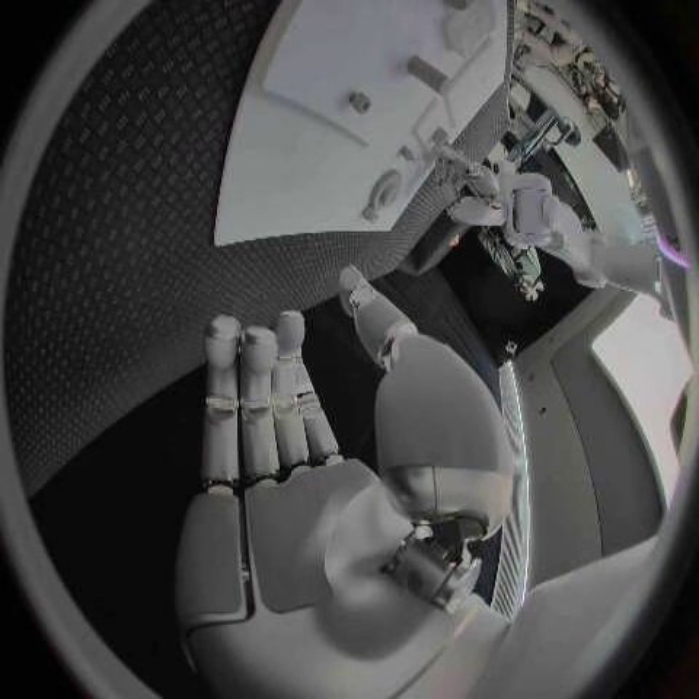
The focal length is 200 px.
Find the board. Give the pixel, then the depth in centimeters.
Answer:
[312,139], 13.2 centimeters

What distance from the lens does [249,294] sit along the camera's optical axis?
0.247 meters

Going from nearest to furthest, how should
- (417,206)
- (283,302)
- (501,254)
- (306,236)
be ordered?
(306,236), (283,302), (417,206), (501,254)

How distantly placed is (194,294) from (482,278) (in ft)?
9.129

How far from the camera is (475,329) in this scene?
2.290 metres

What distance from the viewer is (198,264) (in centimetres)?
14.9

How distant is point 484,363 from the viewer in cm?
229.2

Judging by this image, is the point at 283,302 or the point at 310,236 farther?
the point at 283,302

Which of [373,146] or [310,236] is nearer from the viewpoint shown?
[373,146]

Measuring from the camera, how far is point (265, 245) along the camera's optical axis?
20.4 centimetres

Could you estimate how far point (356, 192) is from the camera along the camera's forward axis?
0.769 feet

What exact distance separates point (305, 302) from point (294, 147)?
0.907 ft

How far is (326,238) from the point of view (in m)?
0.284

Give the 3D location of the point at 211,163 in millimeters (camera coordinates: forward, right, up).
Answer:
(97, -95, 106)

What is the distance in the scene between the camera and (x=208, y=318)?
7.89 inches

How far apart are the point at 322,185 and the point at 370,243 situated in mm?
250

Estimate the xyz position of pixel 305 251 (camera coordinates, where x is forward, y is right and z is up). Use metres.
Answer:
(0.270, -0.057, 0.115)

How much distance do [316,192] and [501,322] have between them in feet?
9.967
